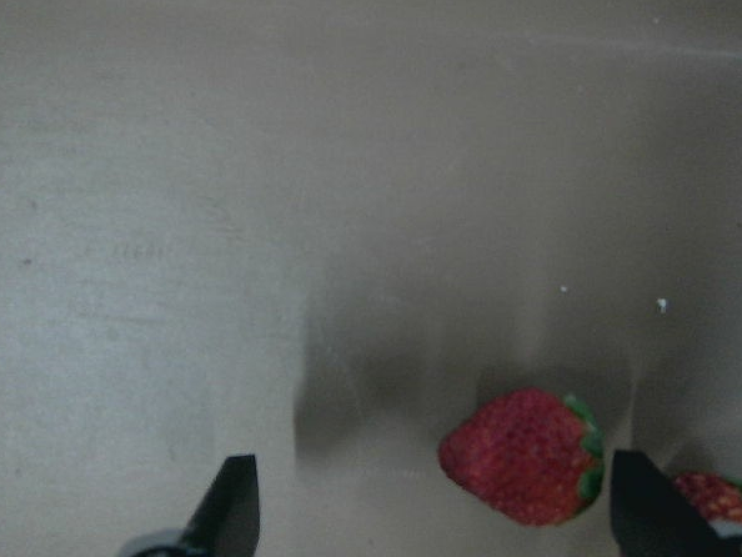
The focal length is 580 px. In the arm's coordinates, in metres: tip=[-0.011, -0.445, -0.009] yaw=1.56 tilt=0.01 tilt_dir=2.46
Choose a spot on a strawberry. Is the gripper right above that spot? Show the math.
Strawberry: at (526, 453)
Going straight down, the gripper lands at: (431, 465)
Error right in the picture ≈ 0.022 m
Error up in the picture ≈ 0.012 m
Picture right, in the arm's axes = (cos(yaw), sin(yaw)) = (cos(1.56), sin(1.56)) = (0.011, 1.000)
Picture up, in the arm's axes = (-sin(yaw), cos(yaw)) = (-1.000, 0.011)
Move = error right × picture right + error up × picture up = 0.022 × (0.011, 1.000) + 0.012 × (-1.000, 0.011) = (-0.012, 0.022) m
New position = tip + move = (-0.011, -0.445) + (-0.012, 0.022) = (-0.023, -0.423) m
Distance to move = √((-0.012)² + 0.022²) = 0.025 m
Lined up (within 0.02 m)? 0.025 ≥ 0.02, so no
